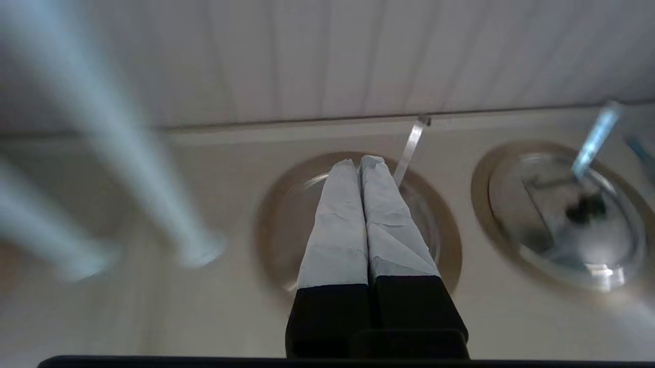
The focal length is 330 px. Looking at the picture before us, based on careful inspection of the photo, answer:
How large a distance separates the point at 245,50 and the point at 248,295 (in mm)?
332

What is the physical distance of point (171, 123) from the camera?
0.551 m

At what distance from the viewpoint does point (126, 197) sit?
0.496m

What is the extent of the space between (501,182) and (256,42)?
0.439m

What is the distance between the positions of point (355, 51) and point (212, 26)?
0.199 meters

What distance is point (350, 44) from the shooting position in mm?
474

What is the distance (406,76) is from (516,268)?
1.095 feet

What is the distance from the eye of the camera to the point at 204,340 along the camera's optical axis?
395 mm

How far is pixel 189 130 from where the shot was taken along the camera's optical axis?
55.9 cm

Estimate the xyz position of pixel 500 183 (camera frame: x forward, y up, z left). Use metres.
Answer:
(0.545, 0.009, -0.284)

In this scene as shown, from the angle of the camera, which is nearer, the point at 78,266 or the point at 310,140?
the point at 78,266

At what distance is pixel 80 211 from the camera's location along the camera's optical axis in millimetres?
479

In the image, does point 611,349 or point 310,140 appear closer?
point 611,349

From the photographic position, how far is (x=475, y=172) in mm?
562

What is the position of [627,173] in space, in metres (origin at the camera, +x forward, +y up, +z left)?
(0.574, 0.027, -0.523)

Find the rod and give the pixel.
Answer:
(409,147)

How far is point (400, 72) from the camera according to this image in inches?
20.75
